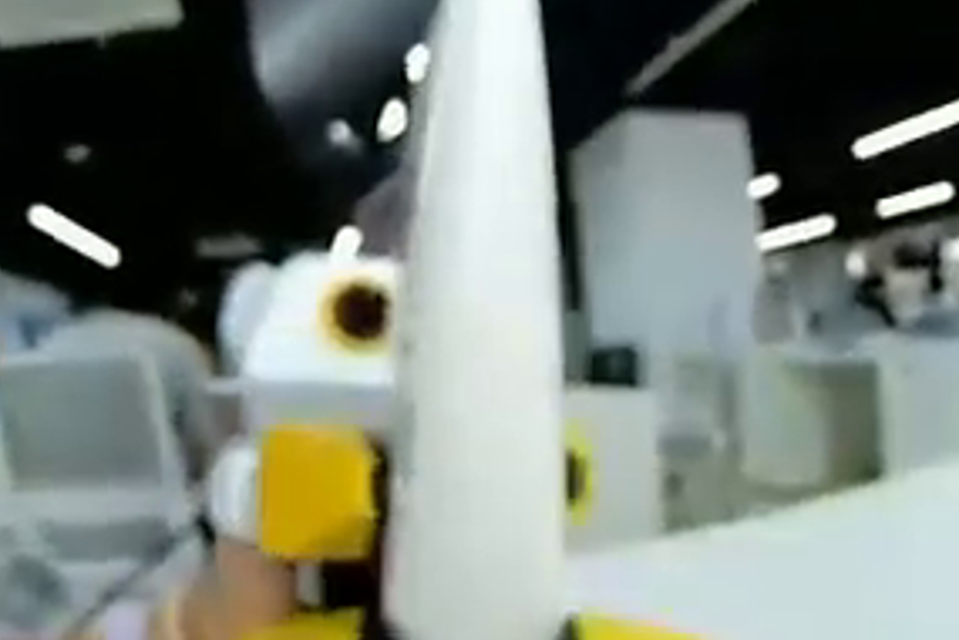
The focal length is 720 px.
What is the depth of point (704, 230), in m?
4.401
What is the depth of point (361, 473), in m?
0.129
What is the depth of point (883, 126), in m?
4.645
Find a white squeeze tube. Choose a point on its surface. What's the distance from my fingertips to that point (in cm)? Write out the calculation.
Where the fingertips would meet: at (534, 601), depth ~ 12.8 cm
White squeeze tube: at (479, 442), depth ~ 9.7 cm
Ahead = object depth - fingertip depth = 9.7 - 12.8 = -3.1 cm
Right of the fingertips ~ -1.1 cm
Down from the fingertips ~ -3.7 cm
Distance = sqrt(ahead**2 + right**2 + down**2) = sqrt((-3.1)**2 + (-1.1)**2 + (-3.7)**2) = 5.0 cm
